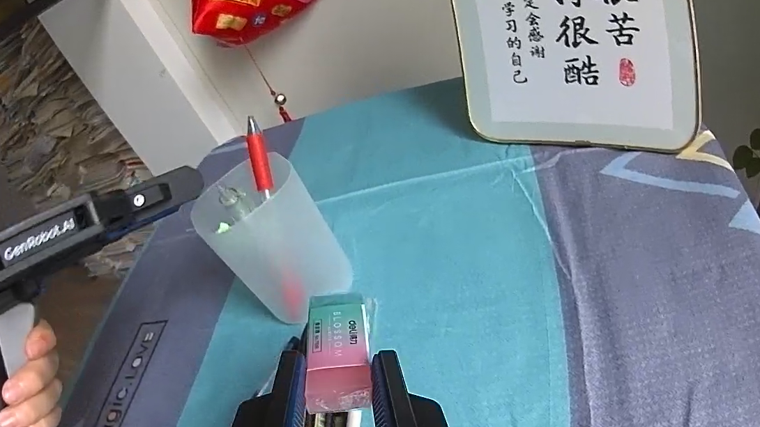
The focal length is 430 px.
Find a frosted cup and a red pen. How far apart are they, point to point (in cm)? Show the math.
Frosted cup: pixel (280, 249), depth ≈ 25.3 cm
Red pen: pixel (257, 152), depth ≈ 27.3 cm
Gap in the image plane ≈ 6.7 cm
Depth gap = 27.3 - 25.3 = 2.0 cm
Total distance = √(gap in the image plane² + depth gap²) = √(6.7² + 2.0²) = 7.0 cm
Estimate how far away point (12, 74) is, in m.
0.92
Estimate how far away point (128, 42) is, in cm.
65.8
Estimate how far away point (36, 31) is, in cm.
75.3
